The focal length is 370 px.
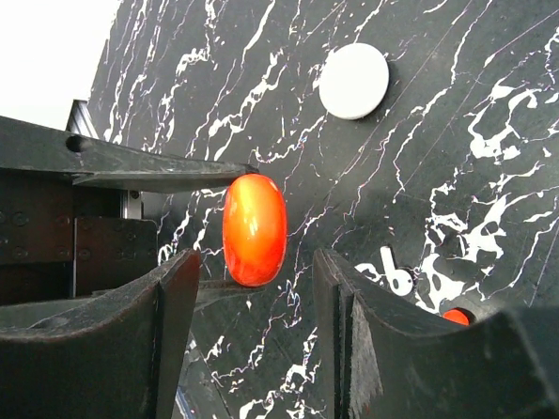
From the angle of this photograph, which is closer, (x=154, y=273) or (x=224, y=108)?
(x=154, y=273)

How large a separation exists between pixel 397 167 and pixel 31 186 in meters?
0.203

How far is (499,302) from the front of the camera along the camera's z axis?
0.643ft

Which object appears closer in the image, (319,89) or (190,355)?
(319,89)

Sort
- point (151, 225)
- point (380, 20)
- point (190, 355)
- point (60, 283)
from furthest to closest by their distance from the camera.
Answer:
point (190, 355)
point (380, 20)
point (151, 225)
point (60, 283)

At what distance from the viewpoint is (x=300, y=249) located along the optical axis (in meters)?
0.293

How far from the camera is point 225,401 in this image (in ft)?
1.160

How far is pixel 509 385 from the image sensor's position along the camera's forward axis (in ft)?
0.117

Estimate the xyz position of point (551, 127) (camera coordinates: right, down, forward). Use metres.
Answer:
(0.135, -0.041, 0.184)

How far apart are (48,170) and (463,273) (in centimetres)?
21.6

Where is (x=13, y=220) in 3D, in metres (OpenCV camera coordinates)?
(-0.114, 0.005, 0.155)

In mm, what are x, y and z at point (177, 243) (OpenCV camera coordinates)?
(-117, 39, 422)

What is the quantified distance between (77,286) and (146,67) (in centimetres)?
39.5

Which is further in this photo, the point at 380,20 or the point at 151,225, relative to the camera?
the point at 380,20

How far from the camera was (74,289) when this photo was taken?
174 mm

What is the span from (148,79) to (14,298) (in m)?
0.389

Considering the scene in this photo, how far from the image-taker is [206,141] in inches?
15.24

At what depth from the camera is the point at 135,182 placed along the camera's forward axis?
0.584 feet

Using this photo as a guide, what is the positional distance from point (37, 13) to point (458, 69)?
60.6 centimetres

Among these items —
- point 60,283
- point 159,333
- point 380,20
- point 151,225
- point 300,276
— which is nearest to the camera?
point 159,333

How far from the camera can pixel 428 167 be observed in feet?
0.737

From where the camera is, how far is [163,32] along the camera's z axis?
0.459m

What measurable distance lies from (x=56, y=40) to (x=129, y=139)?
0.228 meters
